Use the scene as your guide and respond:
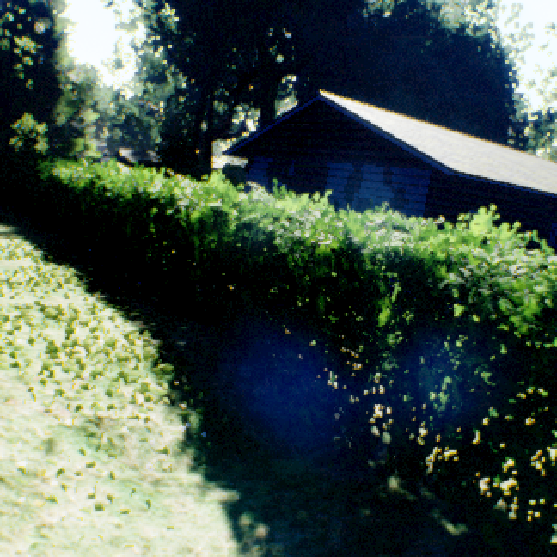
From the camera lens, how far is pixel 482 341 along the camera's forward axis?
17.1 feet

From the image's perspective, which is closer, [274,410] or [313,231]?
[313,231]

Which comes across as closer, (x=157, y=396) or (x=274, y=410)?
(x=157, y=396)

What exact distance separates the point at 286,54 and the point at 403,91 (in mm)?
15107

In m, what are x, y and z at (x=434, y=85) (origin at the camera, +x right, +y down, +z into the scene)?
(15.50, -19.03, 52.97)

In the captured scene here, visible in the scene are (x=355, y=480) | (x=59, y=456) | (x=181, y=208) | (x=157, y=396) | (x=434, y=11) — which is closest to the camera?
(x=59, y=456)

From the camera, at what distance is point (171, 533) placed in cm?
524

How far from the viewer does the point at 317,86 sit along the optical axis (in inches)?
2153

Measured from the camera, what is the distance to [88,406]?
653 centimetres

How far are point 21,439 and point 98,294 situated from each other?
542 cm

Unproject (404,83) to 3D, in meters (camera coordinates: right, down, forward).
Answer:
(12.14, -18.43, 51.16)

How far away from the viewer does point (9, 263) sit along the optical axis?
12.8 m

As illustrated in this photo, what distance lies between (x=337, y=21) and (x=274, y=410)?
45.5m

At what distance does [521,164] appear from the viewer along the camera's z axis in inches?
828

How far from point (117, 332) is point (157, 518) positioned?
154 inches

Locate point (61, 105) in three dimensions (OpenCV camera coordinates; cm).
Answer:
(-2673, -2166, 7275)

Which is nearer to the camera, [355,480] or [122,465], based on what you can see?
[122,465]

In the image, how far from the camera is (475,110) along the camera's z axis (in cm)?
5442

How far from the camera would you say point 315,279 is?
7.34 metres

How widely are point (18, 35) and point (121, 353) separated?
70.5 m

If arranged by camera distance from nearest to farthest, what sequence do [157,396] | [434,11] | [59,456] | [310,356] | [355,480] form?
[59,456]
[355,480]
[157,396]
[310,356]
[434,11]

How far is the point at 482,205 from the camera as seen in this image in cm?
1689

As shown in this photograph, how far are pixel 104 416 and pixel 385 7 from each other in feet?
172
